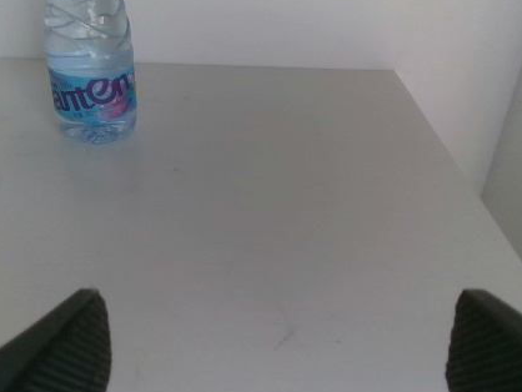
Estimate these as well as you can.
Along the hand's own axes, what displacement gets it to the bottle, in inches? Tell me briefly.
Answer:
Move 5.2 in left, 1.2 in up and 13.2 in forward.
